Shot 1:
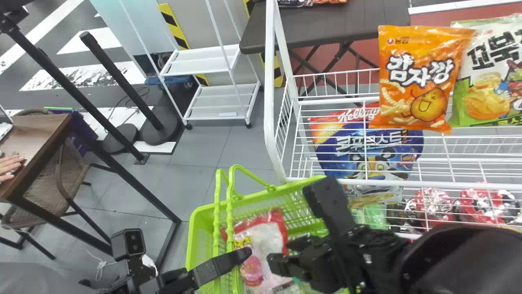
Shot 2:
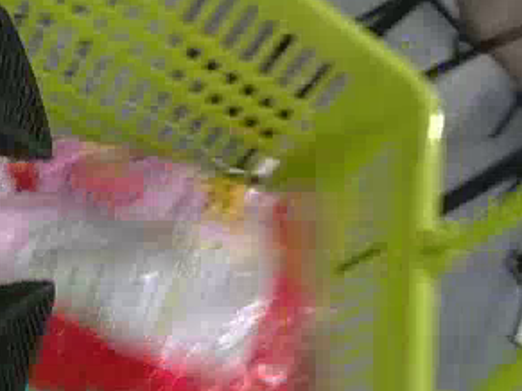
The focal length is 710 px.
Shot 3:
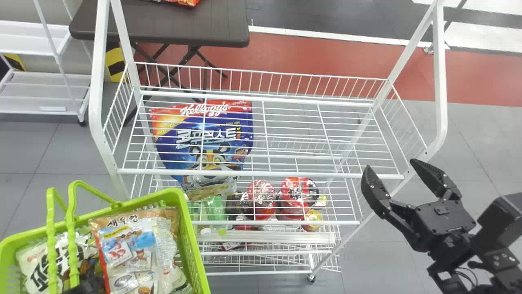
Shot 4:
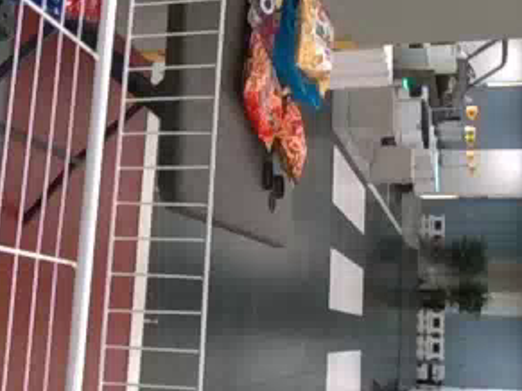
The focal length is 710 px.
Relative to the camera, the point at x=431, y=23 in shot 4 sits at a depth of two hundred twenty-four centimetres.
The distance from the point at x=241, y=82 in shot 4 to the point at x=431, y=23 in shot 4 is one hundred four centimetres.
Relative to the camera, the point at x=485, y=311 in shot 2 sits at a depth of one hundred eighty-one centimetres.
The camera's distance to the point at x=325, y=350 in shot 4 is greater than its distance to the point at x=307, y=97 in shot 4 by four hundred eighteen centimetres.
